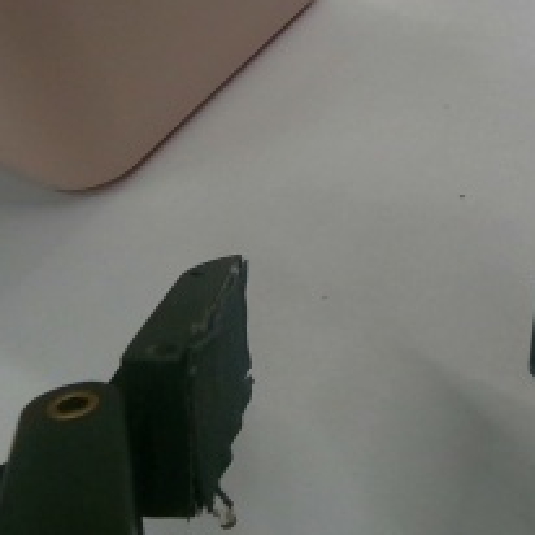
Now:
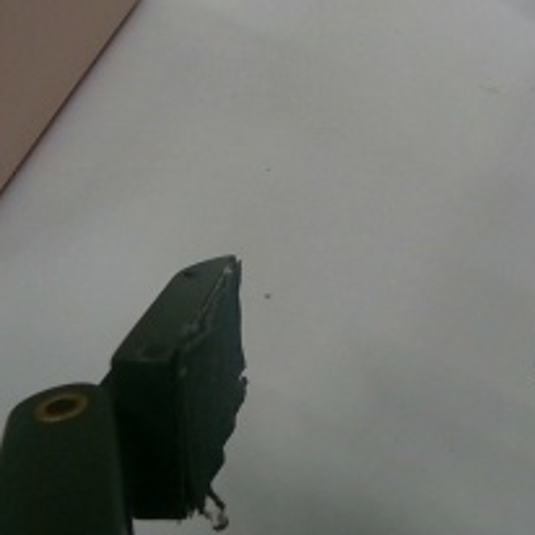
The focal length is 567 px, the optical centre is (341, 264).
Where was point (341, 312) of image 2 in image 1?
out of view
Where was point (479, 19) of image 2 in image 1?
out of view
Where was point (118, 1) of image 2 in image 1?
out of view
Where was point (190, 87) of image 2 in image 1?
[362, 58]
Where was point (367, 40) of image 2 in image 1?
[520, 29]
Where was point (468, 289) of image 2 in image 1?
out of view
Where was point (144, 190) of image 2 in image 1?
[324, 127]
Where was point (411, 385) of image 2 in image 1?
out of view
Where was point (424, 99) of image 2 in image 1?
out of view
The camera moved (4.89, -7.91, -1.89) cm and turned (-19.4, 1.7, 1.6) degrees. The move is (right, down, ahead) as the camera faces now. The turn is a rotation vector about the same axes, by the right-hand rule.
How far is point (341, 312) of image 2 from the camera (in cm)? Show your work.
Match in image 1: out of view, so can't triangulate
Estimated depth ≈ 16.2 cm
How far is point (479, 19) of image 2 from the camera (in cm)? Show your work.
Match in image 1: out of view, so can't triangulate
Estimated depth ≈ 19.0 cm
